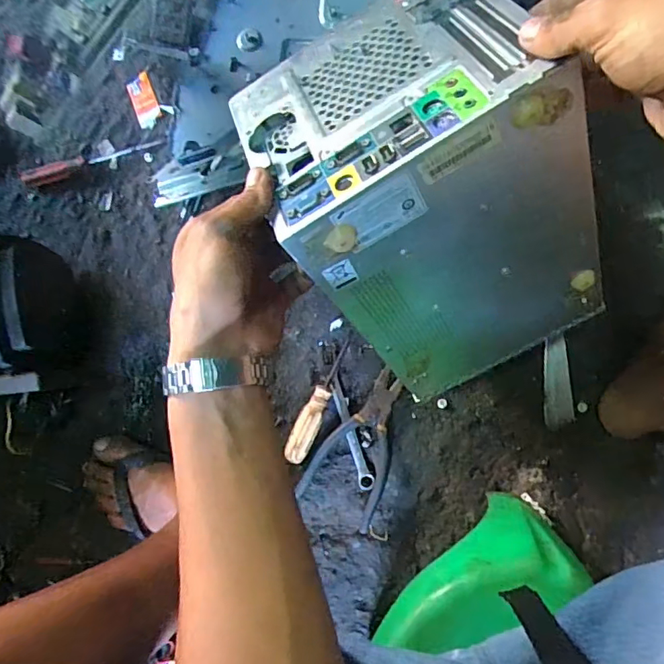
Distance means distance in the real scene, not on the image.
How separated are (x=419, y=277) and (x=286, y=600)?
23.2 cm

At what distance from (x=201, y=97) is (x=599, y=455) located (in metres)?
0.65

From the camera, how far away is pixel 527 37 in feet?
0.94

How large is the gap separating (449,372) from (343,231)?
23.8 cm

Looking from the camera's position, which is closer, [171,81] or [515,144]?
[515,144]

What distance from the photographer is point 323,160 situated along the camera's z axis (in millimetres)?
330

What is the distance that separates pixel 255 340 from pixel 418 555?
419 millimetres

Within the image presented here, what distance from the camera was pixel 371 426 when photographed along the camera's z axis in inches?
24.27

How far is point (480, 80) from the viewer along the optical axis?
0.990 feet

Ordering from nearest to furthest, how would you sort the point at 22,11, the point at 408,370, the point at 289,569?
the point at 289,569, the point at 408,370, the point at 22,11

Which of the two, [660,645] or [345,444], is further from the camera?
[345,444]

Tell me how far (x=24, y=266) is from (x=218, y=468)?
0.43 m

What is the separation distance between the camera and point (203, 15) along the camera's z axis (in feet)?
2.25

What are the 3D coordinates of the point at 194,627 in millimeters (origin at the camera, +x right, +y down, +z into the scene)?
(-67, 145, 256)

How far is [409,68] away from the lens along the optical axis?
337mm

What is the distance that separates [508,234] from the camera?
14.96 inches

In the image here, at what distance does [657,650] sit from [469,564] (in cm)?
16.2

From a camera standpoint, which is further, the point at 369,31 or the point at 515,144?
the point at 369,31

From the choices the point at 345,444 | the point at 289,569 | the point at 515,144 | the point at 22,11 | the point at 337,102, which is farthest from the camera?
the point at 22,11

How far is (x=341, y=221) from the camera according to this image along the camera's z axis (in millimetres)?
318

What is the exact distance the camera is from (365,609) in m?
0.60

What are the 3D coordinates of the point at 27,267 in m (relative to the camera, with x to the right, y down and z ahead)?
(-0.337, -0.072, 0.576)

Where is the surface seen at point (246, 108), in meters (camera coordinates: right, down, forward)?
(-0.065, -0.171, 0.399)
